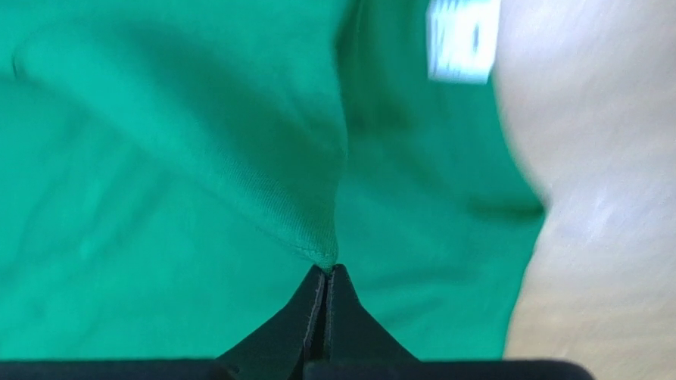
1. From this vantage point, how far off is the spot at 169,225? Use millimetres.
286 millimetres
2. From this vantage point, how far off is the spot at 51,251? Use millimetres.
306 millimetres
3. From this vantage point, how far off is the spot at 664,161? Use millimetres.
219 millimetres
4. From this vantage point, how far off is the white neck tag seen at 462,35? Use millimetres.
226 millimetres
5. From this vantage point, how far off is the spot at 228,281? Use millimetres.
287 millimetres
